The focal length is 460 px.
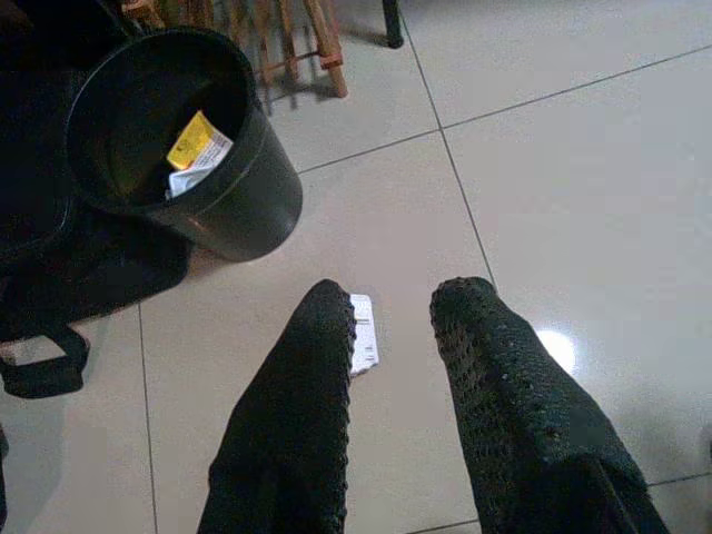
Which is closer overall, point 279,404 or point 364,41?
point 279,404

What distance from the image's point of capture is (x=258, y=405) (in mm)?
66

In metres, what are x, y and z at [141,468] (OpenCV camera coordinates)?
(-0.334, 0.311, 0.677)

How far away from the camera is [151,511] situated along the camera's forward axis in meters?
0.66

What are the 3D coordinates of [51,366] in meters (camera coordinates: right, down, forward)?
(-0.502, 0.166, 0.720)

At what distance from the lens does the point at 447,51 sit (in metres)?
0.78

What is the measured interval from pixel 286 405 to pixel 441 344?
0.04 meters

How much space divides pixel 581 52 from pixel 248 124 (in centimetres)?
57.3

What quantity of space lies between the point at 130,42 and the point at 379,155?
0.38m

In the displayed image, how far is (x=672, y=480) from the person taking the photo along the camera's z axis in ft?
1.79

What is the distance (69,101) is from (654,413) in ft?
2.75

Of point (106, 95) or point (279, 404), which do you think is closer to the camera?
point (279, 404)

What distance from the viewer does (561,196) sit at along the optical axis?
0.67m

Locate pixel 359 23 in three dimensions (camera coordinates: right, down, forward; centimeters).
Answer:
(-0.3, -44.2, 82.3)

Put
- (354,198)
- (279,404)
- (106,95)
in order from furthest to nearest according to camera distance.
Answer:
(354,198)
(106,95)
(279,404)

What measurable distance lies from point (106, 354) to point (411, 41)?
2.459ft

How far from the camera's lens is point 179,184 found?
65.5 cm

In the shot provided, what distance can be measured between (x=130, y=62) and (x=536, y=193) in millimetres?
591

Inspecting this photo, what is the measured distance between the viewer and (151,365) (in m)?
0.72

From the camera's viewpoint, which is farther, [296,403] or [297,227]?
[297,227]

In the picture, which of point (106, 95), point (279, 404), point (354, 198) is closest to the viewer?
point (279, 404)

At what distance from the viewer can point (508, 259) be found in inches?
25.87

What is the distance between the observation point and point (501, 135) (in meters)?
0.72
